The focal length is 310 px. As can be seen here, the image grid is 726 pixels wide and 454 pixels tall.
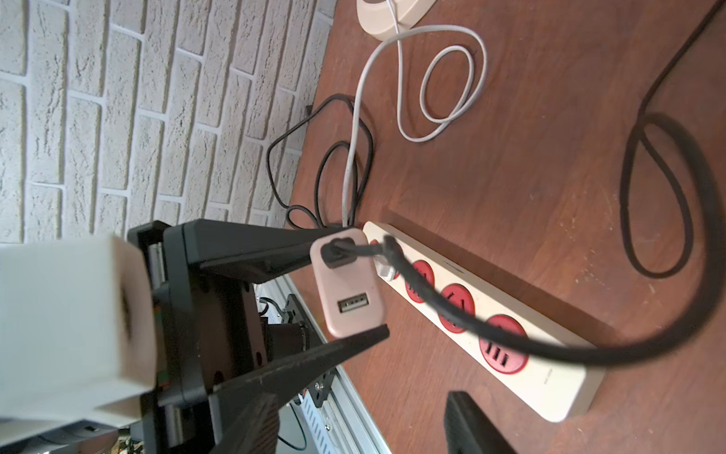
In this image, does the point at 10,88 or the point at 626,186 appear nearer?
the point at 626,186

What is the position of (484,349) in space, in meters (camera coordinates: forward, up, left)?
(0.224, -0.083, -0.088)

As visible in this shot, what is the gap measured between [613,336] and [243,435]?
0.212 m

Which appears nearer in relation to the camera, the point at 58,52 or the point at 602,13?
the point at 602,13

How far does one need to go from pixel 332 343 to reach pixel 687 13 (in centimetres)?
25.3

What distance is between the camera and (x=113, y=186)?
56.9cm

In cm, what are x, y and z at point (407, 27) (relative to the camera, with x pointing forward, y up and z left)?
(37.4, 21.9, -5.3)

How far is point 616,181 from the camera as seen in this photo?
0.631 ft

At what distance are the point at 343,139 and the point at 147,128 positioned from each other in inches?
14.34

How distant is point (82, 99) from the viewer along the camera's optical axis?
1.671ft

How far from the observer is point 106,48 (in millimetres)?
500

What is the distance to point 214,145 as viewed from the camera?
62.1 centimetres

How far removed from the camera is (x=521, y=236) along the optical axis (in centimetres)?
23.8

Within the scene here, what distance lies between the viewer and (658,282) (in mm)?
171

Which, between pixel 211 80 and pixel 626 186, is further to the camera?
pixel 211 80

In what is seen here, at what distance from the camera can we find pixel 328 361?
0.463ft

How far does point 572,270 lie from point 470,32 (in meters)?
0.222

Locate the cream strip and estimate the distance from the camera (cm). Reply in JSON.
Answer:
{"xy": [553, 385], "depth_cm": 18.6}
